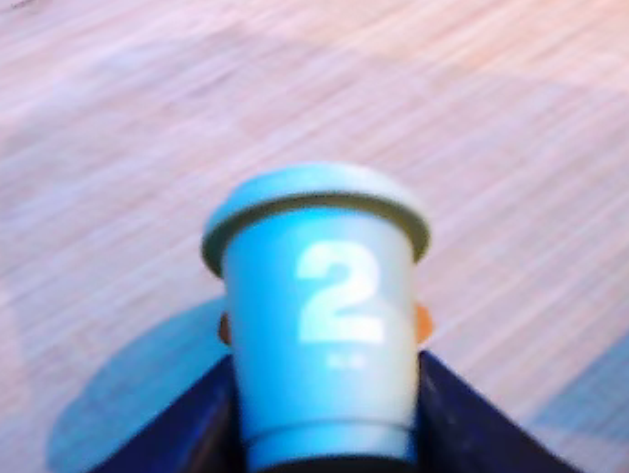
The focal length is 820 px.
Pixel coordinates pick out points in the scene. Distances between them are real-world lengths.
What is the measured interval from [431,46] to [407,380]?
10.5 centimetres

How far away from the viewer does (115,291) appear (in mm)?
151

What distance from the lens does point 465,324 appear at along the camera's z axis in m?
0.147

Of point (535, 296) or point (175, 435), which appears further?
point (535, 296)

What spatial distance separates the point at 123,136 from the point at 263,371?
84 mm

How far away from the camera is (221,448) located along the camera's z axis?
4.14 inches

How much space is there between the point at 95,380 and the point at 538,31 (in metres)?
0.130

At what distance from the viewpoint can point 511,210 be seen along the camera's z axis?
16.3 cm

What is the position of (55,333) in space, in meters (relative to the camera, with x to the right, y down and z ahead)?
(-0.046, 0.017, 0.145)

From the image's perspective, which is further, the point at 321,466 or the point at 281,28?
the point at 281,28

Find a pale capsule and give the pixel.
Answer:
[318,325]

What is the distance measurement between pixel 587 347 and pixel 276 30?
0.103 metres

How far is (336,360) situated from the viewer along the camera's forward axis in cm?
10.6

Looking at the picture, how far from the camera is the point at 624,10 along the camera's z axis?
202mm

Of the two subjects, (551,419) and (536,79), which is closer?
(551,419)

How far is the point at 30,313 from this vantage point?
0.485 ft

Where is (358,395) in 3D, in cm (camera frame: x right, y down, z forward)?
(0.5, 2.0, 10.5)

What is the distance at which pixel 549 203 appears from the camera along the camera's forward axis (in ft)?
0.539
